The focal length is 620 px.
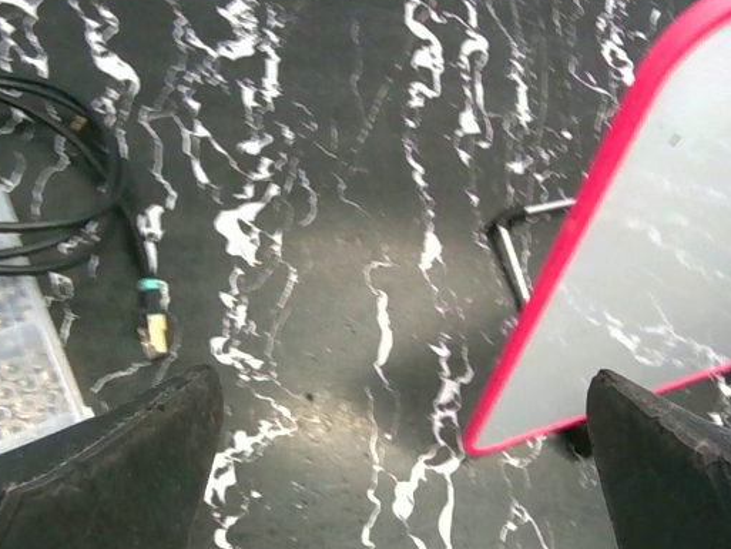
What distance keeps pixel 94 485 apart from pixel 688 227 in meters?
0.222

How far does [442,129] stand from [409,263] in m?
0.110

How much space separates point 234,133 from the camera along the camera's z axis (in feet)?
1.376

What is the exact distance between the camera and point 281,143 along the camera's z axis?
1.389ft

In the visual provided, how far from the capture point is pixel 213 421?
14.5cm

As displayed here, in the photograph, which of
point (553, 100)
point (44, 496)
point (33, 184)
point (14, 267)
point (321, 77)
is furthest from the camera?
point (553, 100)

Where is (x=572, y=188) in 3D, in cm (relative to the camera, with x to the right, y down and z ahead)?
(15.4, -6.4, 45.2)

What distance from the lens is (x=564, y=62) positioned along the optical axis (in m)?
0.495

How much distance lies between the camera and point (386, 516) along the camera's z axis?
0.349 meters

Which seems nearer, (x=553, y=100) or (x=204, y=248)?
(x=204, y=248)

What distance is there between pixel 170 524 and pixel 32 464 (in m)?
0.036

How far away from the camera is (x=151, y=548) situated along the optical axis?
0.110 meters

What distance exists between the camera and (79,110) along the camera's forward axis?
390 millimetres

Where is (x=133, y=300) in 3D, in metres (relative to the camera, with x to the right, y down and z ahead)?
(-0.135, 0.015, 0.369)

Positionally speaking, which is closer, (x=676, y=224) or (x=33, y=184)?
(x=676, y=224)

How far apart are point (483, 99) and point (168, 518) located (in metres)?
0.413

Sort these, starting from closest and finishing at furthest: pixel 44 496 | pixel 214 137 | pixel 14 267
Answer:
pixel 44 496
pixel 14 267
pixel 214 137

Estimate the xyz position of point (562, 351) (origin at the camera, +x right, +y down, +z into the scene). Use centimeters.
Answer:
(9.1, 3.5, 27.6)

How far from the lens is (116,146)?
0.381 metres

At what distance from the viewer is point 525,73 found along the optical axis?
483mm

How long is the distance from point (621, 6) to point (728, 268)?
34.4cm

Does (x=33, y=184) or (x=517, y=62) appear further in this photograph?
(x=517, y=62)

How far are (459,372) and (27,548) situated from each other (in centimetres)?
32.9
